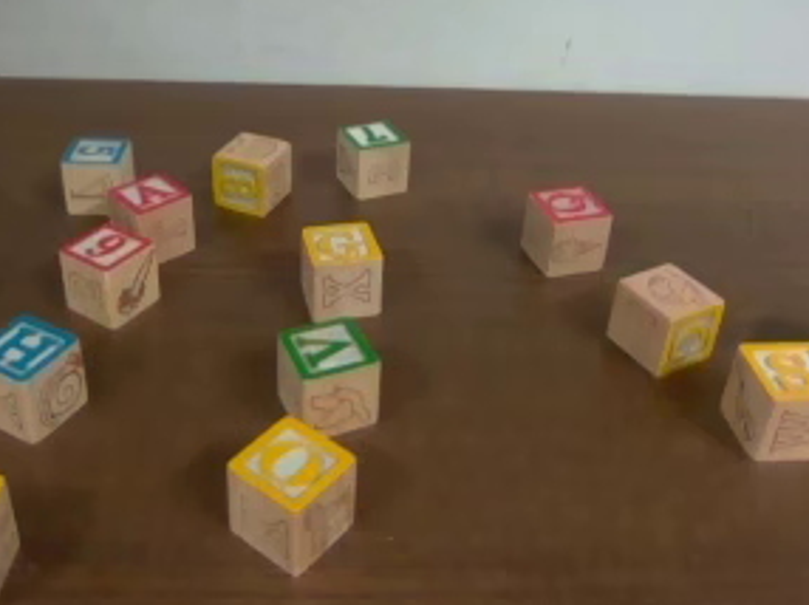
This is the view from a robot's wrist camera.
### Quick check: width of the plain-topped wooden cube at column 668, row 312?
A: 4.7 centimeters
B: 9.5 centimeters
C: 19.0 centimeters
D: 2.4 centimeters
A

### Guess how far the plain-topped wooden cube at column 668, row 312 is from the lens.
A: 36.1 centimeters
B: 51.0 centimeters
C: 72.0 centimeters
D: 25.5 centimeters
A

### What depth would a depth sensor at the camera report for the yellow-faced cube at column 787, row 400?
A: 17.4 centimeters
B: 108.4 centimeters
C: 32.0 centimeters
D: 58.9 centimeters
C

